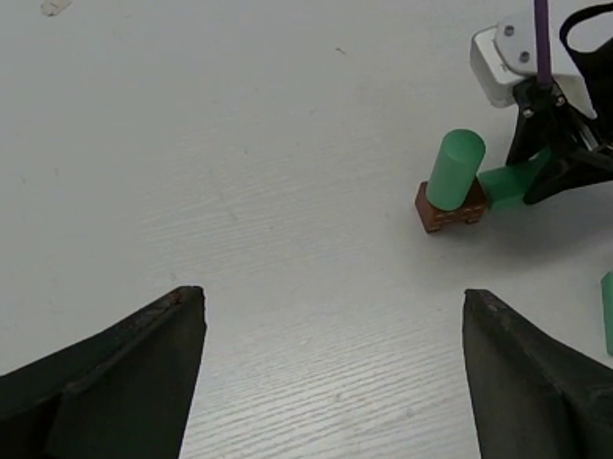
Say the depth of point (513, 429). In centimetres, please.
9.8 cm
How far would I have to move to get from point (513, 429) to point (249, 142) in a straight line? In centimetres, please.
43.3 cm
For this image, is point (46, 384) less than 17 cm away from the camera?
Yes
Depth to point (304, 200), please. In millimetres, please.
485 mm
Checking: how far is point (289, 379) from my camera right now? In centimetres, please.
41.5 cm
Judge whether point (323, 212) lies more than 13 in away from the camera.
Yes
